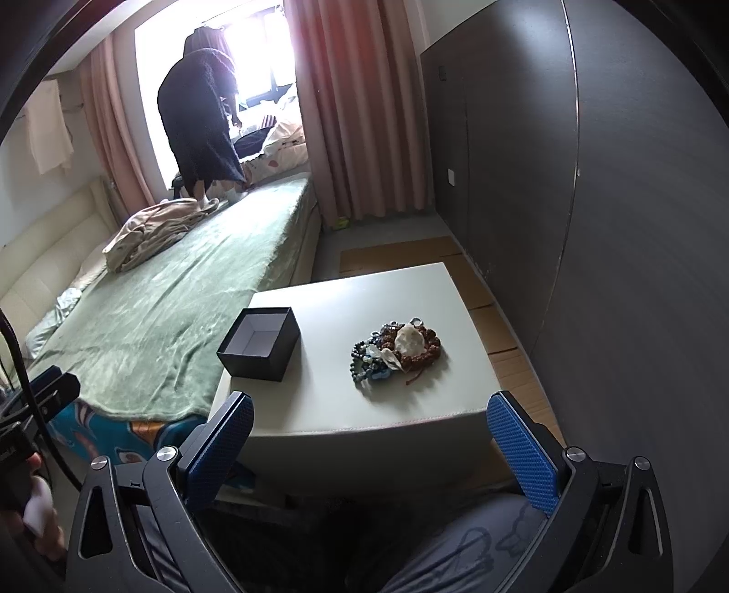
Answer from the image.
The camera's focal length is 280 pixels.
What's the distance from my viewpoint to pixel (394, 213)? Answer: It's about 190 centimetres away.
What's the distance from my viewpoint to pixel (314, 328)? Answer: It's about 51 centimetres away.
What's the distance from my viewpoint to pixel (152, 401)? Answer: It's about 41 centimetres away.
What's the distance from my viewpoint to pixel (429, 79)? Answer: It's about 123 centimetres away.
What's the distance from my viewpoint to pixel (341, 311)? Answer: It's about 53 centimetres away.
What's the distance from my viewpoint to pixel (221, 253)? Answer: It's about 88 centimetres away.
